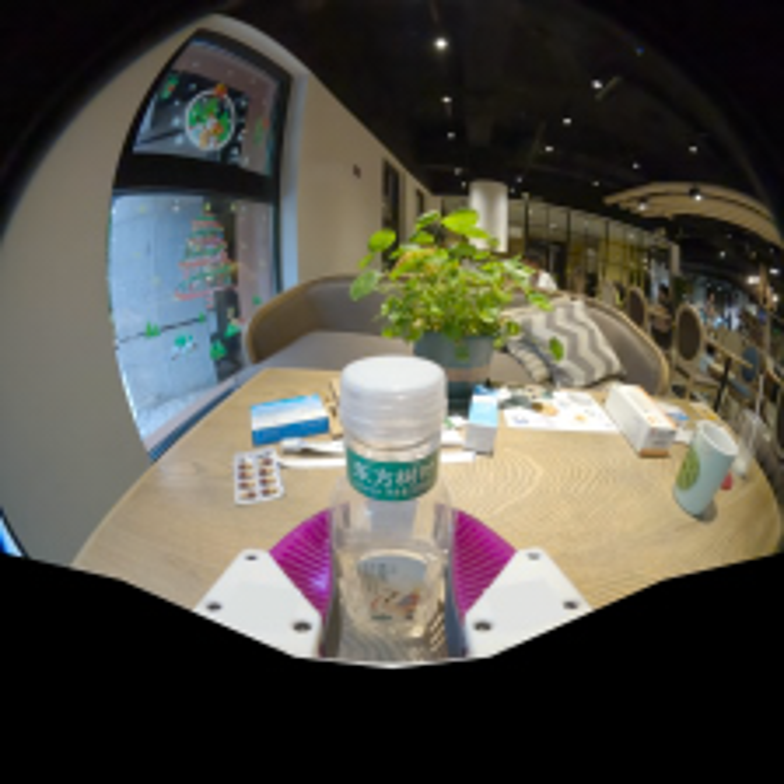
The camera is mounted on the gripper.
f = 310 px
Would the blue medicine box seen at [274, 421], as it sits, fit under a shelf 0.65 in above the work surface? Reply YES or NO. NO
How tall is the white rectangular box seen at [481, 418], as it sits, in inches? About 1.7 in
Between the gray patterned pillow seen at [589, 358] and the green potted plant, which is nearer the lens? The green potted plant
